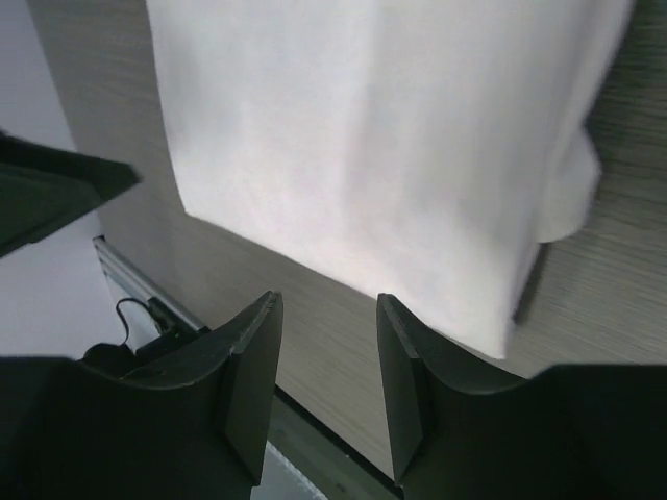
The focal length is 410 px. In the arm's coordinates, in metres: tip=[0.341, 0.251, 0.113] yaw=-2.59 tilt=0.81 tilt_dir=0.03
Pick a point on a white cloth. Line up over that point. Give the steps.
White cloth: at (397, 145)
Going straight down, the gripper lands at: (429, 234)
Gap right in the image ≈ -0.022 m
Gap up in the image ≈ 0.039 m
Image right, in the arm's axes = (cos(yaw), sin(yaw)) = (cos(-2.59), sin(-2.59)) = (-0.852, -0.524)
Image up, in the arm's axes = (-sin(yaw), cos(yaw)) = (0.524, -0.852)
Move = gap right × image right + gap up × image up = -0.022 × (-0.852, -0.524) + 0.039 × (0.524, -0.852) = (0.039, -0.022) m
New position = tip + move = (0.341, 0.251) + (0.039, -0.022) = (0.380, 0.229) m
Distance to move = √(0.039² + (-0.022)²) = 0.045 m
Lined up to begin with (within 0.02 m)? 0.045 ≥ 0.02, so no
